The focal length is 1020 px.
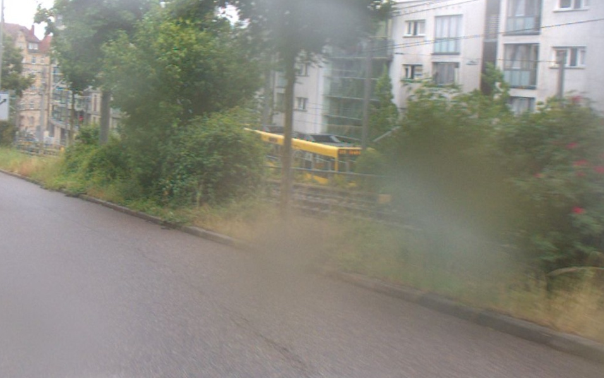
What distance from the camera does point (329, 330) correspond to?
8478mm

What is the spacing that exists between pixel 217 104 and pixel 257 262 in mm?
8309

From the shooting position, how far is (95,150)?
30.8 metres

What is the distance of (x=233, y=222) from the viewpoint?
52.3ft

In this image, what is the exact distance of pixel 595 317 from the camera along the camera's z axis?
8070 mm

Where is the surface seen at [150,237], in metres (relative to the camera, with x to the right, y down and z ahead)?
(-2.35, 0.73, 15.78)

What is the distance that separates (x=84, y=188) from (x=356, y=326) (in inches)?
734

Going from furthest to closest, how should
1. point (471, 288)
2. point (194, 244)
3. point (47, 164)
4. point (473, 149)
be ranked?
point (47, 164), point (194, 244), point (473, 149), point (471, 288)

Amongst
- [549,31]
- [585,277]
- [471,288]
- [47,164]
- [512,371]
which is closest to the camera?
[512,371]

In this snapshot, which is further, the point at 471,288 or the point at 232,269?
the point at 232,269

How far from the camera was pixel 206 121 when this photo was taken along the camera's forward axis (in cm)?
2161

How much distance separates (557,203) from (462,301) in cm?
117

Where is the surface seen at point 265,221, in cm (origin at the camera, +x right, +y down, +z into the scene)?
(-55, 46, 1513)

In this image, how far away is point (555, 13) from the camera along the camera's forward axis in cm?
5308

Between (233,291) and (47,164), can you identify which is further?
(47,164)

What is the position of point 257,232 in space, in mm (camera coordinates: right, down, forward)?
(-645, 595, 14695)

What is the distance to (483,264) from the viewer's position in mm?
11071

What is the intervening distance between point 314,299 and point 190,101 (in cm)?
1143

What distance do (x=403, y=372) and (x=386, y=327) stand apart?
1.65 meters

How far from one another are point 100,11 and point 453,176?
1513 cm

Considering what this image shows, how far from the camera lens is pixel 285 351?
25.2ft

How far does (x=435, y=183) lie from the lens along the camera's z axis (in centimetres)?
1053

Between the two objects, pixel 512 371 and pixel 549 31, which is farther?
pixel 549 31
